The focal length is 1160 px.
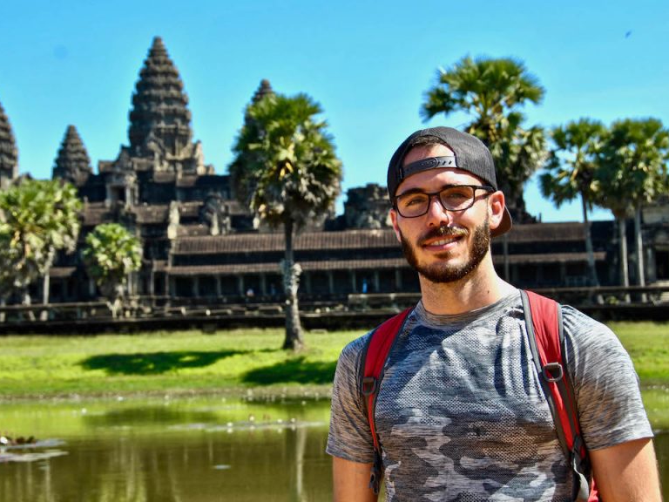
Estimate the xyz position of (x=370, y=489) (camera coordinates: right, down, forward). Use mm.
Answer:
(131, 862, 4220)

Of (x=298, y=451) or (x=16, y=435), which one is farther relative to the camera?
(x=16, y=435)

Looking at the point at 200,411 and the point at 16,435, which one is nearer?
the point at 16,435

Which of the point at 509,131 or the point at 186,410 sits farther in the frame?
the point at 509,131

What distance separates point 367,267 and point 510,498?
7053 cm

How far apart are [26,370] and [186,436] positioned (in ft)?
56.3

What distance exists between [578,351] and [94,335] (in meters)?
43.1

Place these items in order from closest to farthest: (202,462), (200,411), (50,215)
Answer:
(202,462) → (200,411) → (50,215)

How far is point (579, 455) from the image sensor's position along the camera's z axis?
3773mm

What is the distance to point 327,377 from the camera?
34.5 m

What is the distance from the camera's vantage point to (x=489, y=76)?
39.5 m

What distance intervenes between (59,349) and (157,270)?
36.9 metres

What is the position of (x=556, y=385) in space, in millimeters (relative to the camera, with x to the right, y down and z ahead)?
(707, 429, 3739)

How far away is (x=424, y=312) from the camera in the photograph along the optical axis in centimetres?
418

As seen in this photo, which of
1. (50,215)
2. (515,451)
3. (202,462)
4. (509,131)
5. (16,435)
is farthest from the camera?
(50,215)

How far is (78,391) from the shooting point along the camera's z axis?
111 ft

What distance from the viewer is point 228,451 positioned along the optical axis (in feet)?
63.4

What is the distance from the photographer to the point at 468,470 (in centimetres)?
388

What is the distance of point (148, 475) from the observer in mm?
17052

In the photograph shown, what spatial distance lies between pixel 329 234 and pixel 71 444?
5644cm

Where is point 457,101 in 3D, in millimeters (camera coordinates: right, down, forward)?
(4233, -5134, 40172)

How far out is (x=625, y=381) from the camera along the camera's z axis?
3.67 metres

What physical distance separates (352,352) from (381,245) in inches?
2813
